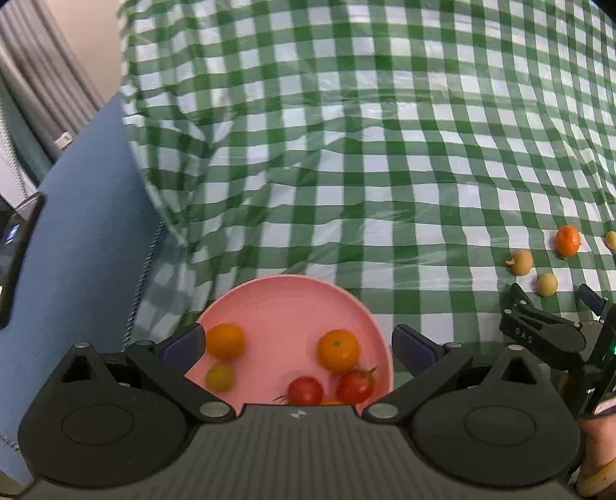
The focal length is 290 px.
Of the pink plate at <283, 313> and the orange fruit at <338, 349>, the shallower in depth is the orange fruit.
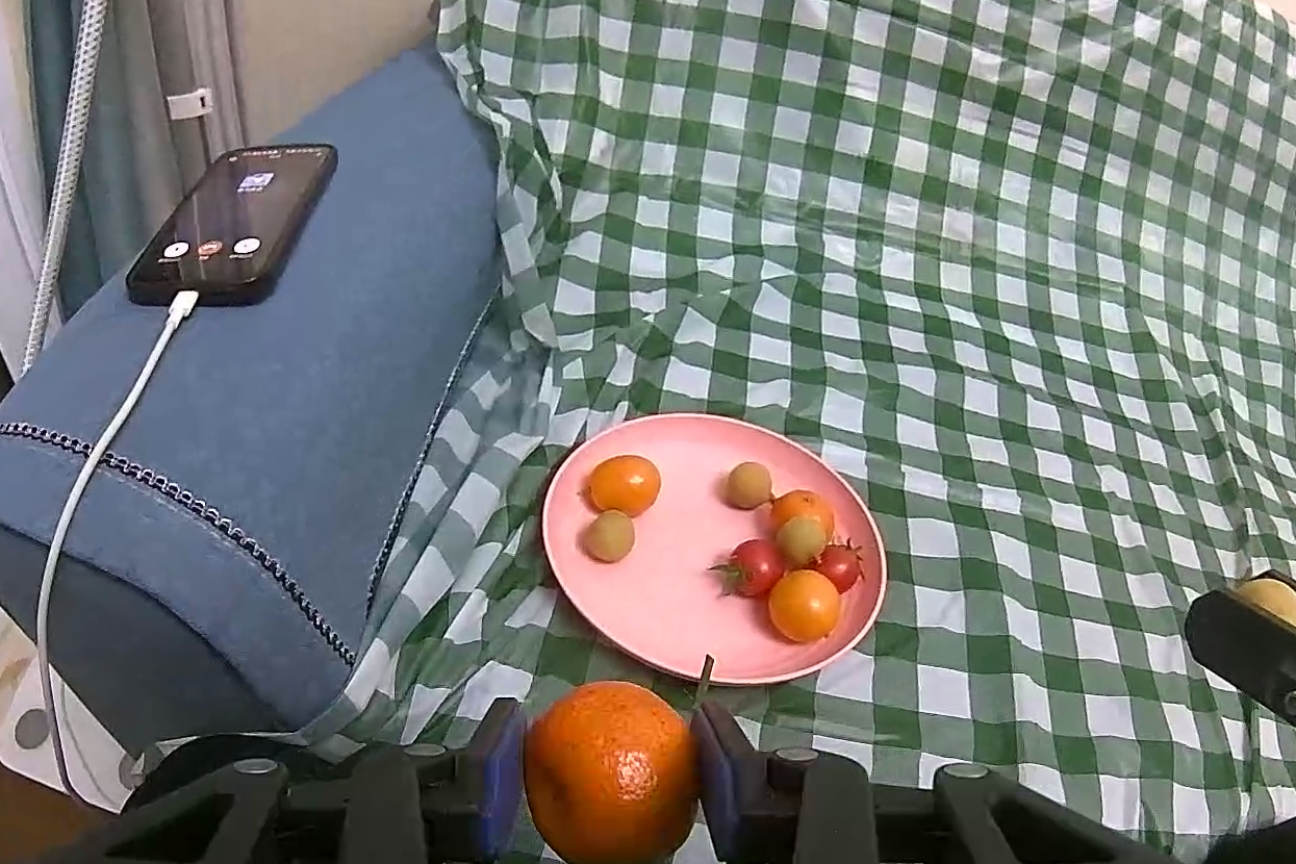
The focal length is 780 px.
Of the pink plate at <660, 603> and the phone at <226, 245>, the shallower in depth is the phone.
